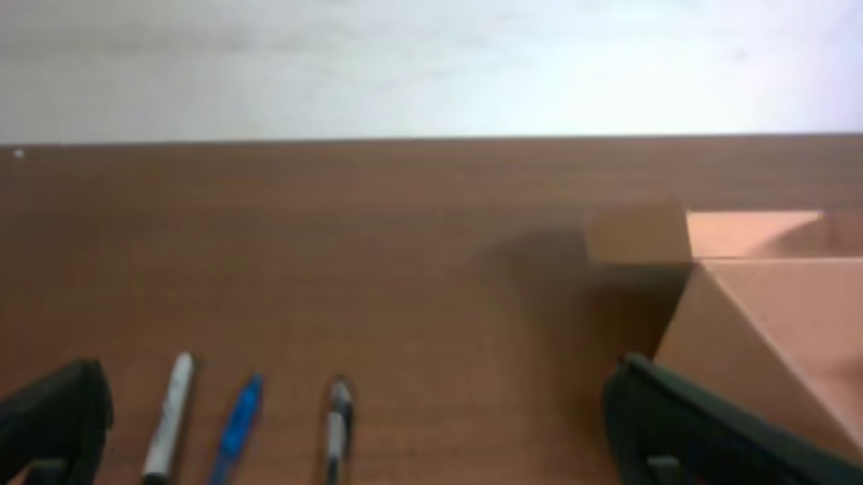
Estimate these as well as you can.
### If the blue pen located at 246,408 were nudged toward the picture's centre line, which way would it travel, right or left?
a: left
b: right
b

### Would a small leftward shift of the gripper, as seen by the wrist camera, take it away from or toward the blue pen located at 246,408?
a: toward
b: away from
a

